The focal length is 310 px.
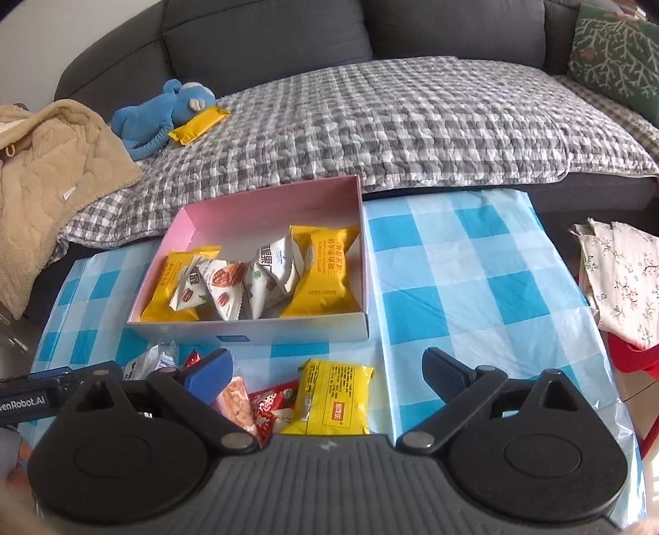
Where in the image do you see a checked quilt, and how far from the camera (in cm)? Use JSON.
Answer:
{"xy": [391, 119], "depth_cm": 38.6}

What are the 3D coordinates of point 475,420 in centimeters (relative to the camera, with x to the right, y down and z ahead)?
(3.6, 3.4, 6.3)

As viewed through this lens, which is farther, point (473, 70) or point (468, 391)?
point (473, 70)

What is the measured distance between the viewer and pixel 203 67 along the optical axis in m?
0.656

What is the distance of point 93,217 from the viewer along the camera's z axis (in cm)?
46.4

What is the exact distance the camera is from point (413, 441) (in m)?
0.056

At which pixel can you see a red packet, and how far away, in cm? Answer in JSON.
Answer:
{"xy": [274, 405], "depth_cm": 21.9}

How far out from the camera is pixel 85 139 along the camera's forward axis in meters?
0.585

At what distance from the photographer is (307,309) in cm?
26.8

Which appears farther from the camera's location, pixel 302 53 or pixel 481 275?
pixel 302 53

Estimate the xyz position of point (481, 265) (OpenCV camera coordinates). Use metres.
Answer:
(0.164, -0.016, 0.298)

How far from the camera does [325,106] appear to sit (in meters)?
0.454

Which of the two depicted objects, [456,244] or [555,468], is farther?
[456,244]

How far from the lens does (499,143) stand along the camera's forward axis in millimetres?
359

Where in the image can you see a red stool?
(634, 358)

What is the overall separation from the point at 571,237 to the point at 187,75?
1001 millimetres

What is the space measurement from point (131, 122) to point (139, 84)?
0.791 feet

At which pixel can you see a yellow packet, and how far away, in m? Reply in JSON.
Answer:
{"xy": [334, 399], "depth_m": 0.205}

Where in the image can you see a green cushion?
(618, 54)

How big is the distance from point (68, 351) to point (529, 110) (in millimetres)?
833

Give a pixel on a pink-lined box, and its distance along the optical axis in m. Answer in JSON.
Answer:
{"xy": [264, 206], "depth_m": 0.397}

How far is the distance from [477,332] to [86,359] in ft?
1.583

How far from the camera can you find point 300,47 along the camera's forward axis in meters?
0.642
